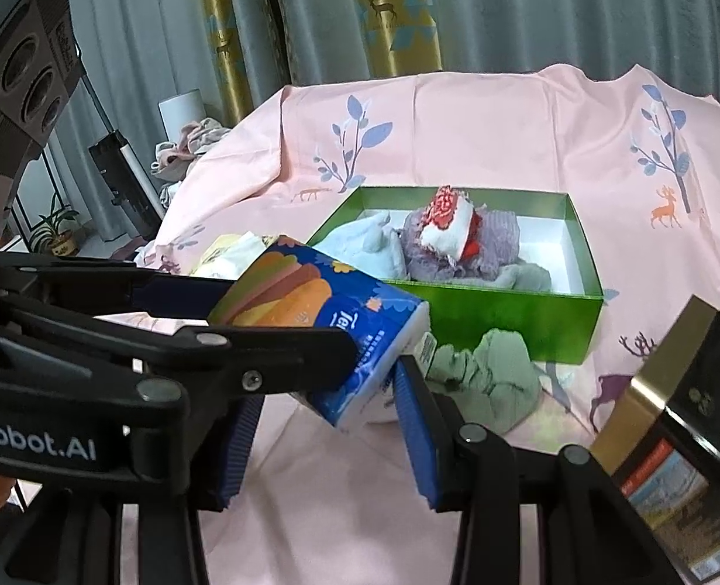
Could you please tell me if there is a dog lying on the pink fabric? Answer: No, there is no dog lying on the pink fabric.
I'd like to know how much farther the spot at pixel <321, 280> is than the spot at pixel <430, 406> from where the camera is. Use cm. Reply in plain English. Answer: About 3.9 centimeters.
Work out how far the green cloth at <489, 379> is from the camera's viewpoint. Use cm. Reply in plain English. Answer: 24.2 centimeters or so.
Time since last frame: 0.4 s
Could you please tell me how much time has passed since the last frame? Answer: 0.4 s
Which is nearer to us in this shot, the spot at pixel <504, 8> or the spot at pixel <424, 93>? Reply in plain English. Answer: I'd say the spot at pixel <424, 93>.
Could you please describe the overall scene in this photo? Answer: Black robotic gripper parts are in the foreground, with a colourful blue and orange packet by the jaws, above a surface covered in pink fabric with plant and deer motifs. Behind it is a green box holding several soft cloth items, and a dark and gold box stands at the right. Grey-blue and yellow curtains hang in the background.
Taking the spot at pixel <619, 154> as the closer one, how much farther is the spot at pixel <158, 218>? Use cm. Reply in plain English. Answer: The gap is 86.4 centimeters.
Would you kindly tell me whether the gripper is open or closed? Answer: Partly open, around a packet
